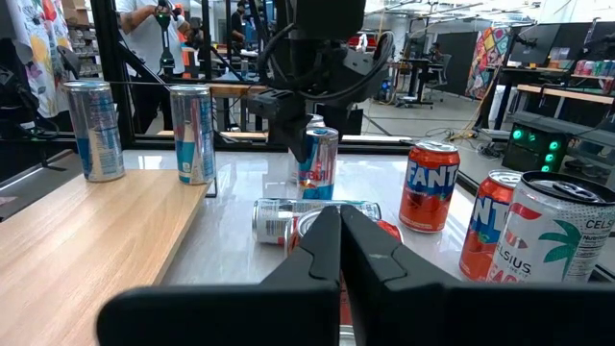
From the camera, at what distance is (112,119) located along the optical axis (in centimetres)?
43.9

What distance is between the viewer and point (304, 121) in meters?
0.362

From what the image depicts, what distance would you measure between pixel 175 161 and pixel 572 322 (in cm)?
71.6

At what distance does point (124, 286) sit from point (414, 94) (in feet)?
15.479

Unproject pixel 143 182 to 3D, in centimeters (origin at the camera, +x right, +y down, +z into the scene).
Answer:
(-22.4, 1.2, 42.8)

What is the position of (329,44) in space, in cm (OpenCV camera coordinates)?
(2.3, -13.6, 33.2)

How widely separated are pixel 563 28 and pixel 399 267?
4.005 metres

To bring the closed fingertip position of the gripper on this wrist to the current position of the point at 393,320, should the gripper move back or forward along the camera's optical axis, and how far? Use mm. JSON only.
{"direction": "back", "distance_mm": 52}

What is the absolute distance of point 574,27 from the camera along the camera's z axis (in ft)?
9.494

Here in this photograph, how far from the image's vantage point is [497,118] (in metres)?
3.704

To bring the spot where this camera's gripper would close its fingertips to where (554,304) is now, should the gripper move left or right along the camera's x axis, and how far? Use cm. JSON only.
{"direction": "right", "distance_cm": 1.8}

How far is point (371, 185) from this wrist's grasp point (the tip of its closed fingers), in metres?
0.513

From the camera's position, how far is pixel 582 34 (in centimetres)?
285.6

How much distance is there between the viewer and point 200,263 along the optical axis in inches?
13.65

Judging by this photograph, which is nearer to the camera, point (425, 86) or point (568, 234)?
point (568, 234)

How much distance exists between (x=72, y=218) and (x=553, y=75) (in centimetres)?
380.7

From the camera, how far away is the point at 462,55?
4.166 m

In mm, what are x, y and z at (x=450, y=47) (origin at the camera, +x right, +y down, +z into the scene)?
(1972, -1729, 4291)

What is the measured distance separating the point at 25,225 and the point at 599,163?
4.303 meters

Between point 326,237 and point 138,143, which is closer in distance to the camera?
point 326,237

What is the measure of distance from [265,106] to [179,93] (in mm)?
154

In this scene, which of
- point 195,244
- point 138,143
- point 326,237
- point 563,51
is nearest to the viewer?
point 326,237

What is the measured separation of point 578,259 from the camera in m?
0.203

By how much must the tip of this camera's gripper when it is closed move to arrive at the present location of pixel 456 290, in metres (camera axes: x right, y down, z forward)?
(0.007, -0.004, -0.072)

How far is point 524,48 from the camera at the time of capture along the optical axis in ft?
10.397

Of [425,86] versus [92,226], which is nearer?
[92,226]

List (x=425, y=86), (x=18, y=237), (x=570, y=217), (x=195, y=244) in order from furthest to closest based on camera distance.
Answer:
(x=425, y=86)
(x=195, y=244)
(x=18, y=237)
(x=570, y=217)
